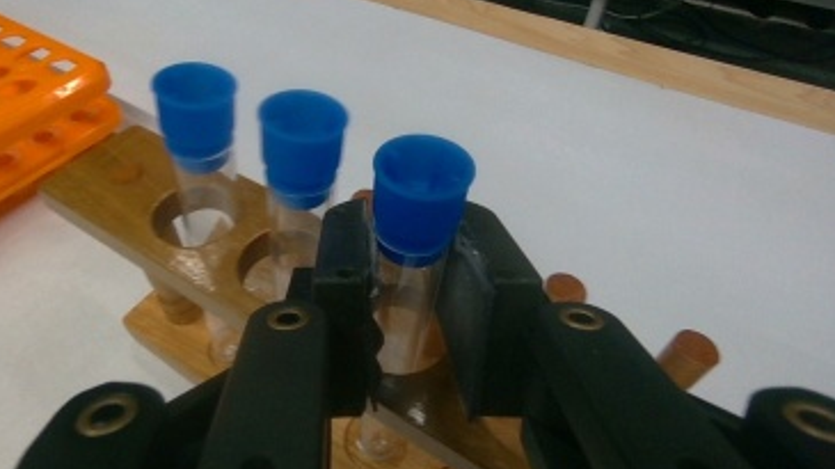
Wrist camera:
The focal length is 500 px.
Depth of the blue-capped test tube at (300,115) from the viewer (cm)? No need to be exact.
9 centimeters
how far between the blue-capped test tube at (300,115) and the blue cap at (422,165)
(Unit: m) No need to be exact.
0.03 meters
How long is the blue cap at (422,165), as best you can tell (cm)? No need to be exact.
2 centimeters
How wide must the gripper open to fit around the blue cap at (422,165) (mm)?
13 millimeters
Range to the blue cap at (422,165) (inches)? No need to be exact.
3 inches
